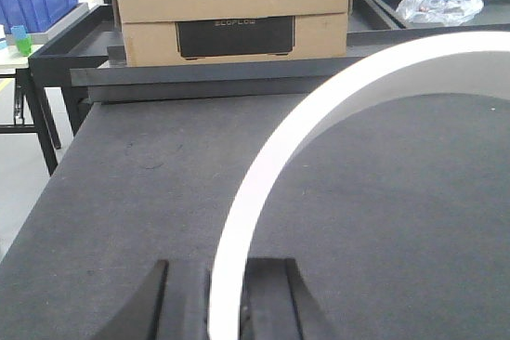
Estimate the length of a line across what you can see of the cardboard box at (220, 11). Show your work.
True span: about 46.8 cm
Opposite edges: (119, 11), (346, 11)
Span in pixels = 346 - 119 = 227 px
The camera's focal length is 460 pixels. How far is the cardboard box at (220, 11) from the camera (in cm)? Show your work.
Depth = focal length * true span / span in pixels = 460 * 46.8 / 227 = 94.8 cm
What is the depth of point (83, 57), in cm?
140.5
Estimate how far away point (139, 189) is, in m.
0.736
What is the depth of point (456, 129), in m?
0.834
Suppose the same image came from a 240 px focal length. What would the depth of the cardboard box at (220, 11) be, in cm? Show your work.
Depth = focal length * true span / span in pixels = 240 * 46.8 / 227 = 49.5 cm
